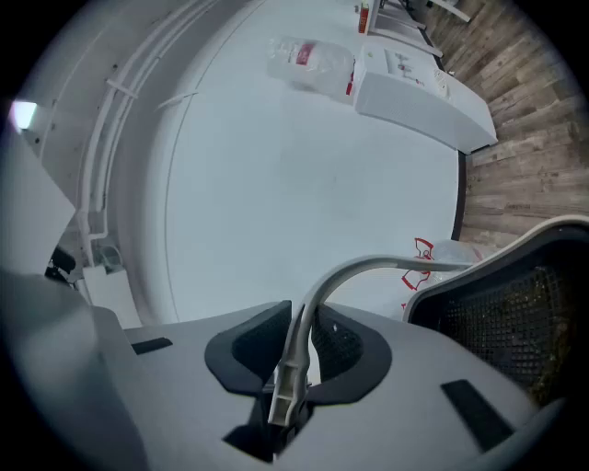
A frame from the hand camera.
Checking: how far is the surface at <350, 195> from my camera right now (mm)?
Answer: Approx. 647 millimeters
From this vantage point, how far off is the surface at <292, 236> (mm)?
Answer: Approx. 712 millimeters
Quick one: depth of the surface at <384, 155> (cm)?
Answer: Approx. 59.8 centimeters
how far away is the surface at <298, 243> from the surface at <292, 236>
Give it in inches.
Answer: Approx. 1.8 inches
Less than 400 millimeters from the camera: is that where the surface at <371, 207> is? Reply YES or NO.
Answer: NO
